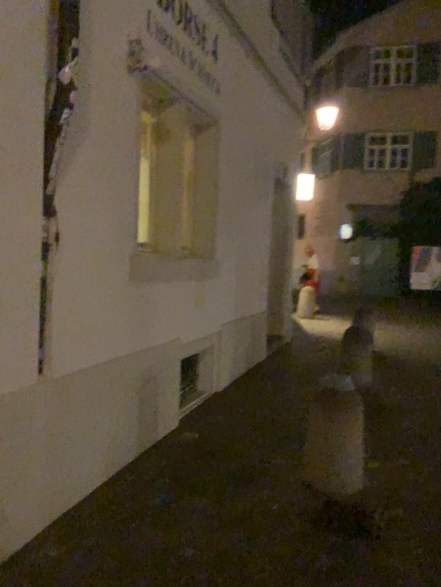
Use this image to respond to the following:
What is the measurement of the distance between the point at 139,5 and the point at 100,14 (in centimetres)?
61

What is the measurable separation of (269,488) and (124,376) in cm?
116

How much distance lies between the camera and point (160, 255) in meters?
4.88

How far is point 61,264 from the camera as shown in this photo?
131 inches

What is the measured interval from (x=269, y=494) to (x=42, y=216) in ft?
6.97

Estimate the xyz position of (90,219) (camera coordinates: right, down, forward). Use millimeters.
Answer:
(-728, -417, 3625)

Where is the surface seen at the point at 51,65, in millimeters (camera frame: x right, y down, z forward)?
(-808, -1094, 3087)

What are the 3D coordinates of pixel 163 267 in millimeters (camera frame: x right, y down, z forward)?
(-421, -191, 4761)

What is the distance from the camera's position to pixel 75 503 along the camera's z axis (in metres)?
3.57

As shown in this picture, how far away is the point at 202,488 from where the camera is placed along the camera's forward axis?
392cm

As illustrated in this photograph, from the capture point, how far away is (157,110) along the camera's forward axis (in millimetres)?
4869

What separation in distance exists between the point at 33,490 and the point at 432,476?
8.95ft

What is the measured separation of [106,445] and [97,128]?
1.89 meters

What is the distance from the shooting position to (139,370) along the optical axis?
4.40m

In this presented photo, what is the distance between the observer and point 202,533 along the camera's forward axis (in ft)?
10.9

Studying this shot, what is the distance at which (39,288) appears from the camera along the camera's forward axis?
315 cm

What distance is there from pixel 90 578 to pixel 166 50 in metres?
3.52

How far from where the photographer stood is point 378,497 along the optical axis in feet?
13.1
